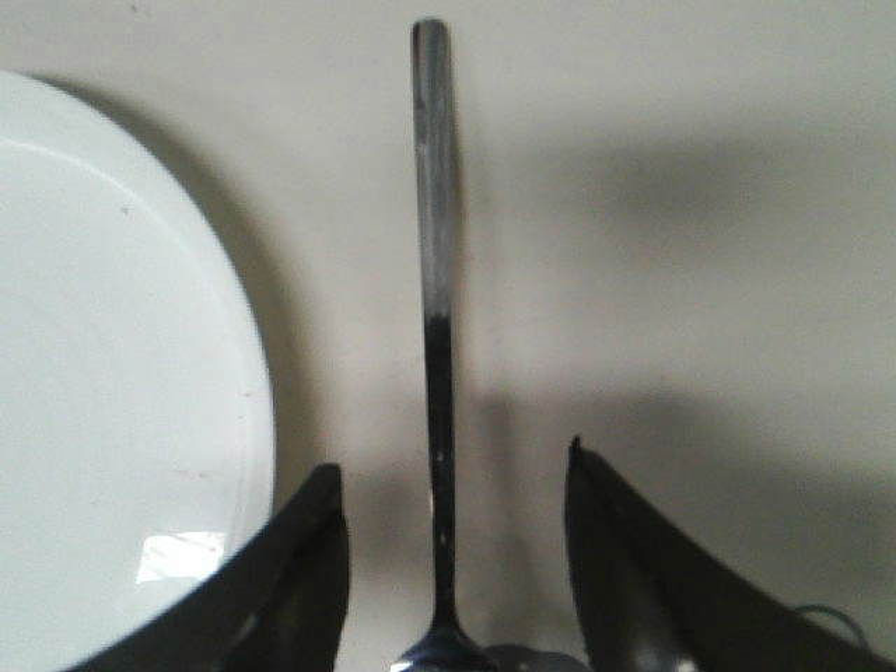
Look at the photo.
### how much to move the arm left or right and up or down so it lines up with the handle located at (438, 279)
left: 0.5 centimeters, then up: 2.1 centimeters

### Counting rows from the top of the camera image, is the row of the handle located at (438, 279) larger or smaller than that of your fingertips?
smaller

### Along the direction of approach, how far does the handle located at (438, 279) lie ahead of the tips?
6.3 centimeters

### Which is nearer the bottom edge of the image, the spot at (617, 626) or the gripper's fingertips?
the spot at (617, 626)

